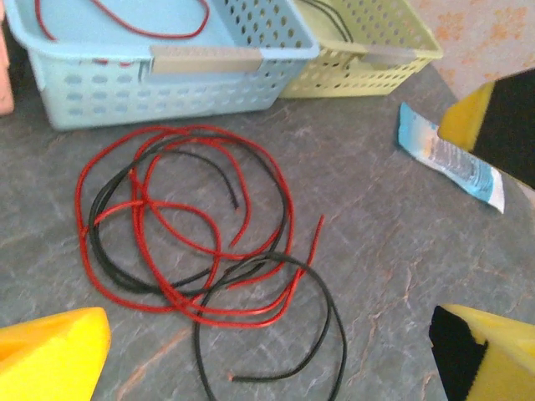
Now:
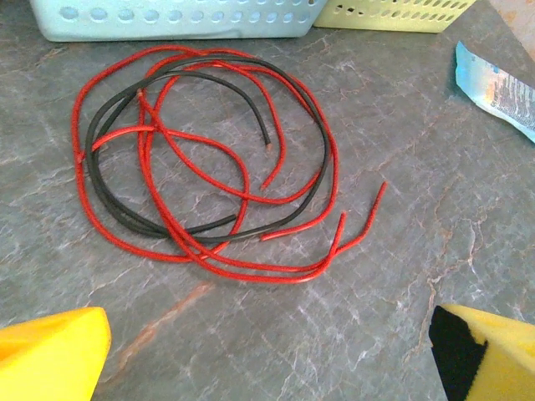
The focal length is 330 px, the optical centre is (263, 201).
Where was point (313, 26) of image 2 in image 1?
[277, 99]
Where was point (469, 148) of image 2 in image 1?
[409, 197]
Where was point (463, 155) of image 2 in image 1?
[403, 205]
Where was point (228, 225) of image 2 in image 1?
[204, 278]
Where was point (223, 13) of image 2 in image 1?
[200, 101]
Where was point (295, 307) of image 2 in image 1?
[258, 344]
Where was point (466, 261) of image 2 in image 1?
[403, 298]
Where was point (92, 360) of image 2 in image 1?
on the gripper
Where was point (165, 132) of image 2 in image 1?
[151, 202]
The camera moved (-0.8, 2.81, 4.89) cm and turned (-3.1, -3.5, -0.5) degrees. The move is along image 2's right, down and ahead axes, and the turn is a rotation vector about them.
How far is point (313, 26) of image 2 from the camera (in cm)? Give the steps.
Same point in image 1: (277, 99)
Lens distortion: small
With the camera's turn undone = (277, 99) rotated by (3.1, 3.5, 0.5) degrees = (299, 79)
Disparity in y = 79 - 26 = 53 px
Pixels from centre = 79 - 201 = -122 px
Depth = (focal length * move down - pixels from centre * move ahead) / disparity = (330 * 2.81 - (-122) * 4.89) / 53 = (927.3 - (-596.58)) / 53 = 1523.88 / 53 = 28.8 cm
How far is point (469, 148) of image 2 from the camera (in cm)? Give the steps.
Same point in image 1: (409, 197)
Lens distortion: small
With the camera's turn undone = (409, 197) rotated by (3.1, 3.5, 0.5) degrees = (434, 180)
Disparity in x = 434 - 469 = -35 px
Pixels from centre = 434 - 263 = 171 px
Depth = (focal length * move right - pixels from centre * move ahead) / disparity = (330 * (-0.8) - 171 * 4.89) / (-35) = (-264 - 836.19) / (-35) = -1100.19 / (-35) = 31.4 cm
